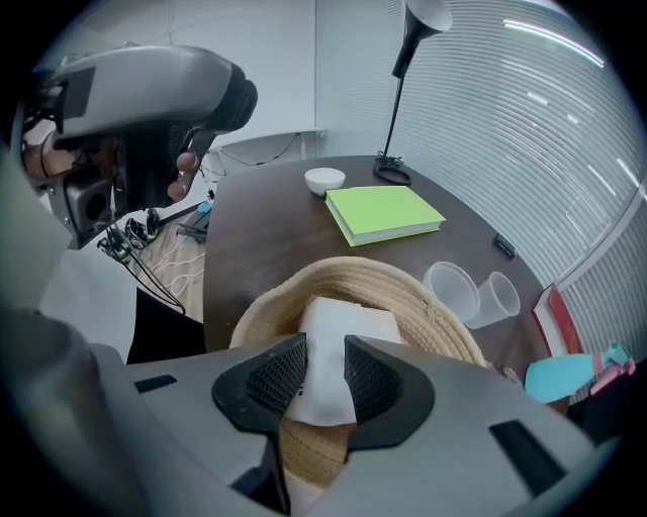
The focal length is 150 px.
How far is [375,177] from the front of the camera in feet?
1.57

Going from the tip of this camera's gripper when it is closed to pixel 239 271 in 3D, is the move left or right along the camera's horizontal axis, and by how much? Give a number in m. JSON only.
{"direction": "left", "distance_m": 0.129}

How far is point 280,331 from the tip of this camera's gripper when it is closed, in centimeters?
4.7

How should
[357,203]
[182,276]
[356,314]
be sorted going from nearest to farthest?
1. [356,314]
2. [357,203]
3. [182,276]

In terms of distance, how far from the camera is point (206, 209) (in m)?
1.32

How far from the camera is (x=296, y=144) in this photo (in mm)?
1380

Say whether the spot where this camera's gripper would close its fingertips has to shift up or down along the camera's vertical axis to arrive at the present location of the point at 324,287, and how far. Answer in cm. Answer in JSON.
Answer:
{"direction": "up", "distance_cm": 2.6}

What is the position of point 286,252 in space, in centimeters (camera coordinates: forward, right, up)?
(25.1, -6.4, 1.1)

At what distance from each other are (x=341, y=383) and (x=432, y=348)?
3.54 inches

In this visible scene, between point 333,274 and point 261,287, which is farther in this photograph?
point 261,287

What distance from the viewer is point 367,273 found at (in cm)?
13.7

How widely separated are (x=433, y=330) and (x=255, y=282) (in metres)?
0.23

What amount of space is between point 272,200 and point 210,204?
58.98 inches

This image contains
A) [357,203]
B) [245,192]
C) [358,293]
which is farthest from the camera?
[245,192]

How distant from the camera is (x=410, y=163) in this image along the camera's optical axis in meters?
0.64

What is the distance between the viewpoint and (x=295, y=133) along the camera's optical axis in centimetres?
128.5

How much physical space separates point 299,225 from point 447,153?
27.65 inches

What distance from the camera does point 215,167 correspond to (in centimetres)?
117.2

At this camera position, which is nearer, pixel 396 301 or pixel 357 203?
pixel 396 301

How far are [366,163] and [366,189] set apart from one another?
0.34 m

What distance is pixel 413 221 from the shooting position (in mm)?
275

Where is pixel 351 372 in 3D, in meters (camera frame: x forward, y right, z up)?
(0.096, 0.019, -0.082)

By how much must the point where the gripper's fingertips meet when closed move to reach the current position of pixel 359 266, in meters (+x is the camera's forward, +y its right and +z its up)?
(0.029, 0.038, 0.047)

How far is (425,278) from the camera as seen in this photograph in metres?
0.14

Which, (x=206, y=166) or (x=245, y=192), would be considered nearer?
(x=245, y=192)

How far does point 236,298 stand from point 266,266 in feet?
0.22

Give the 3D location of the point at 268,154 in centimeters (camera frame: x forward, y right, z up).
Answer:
(133.4, -57.8, 107.6)
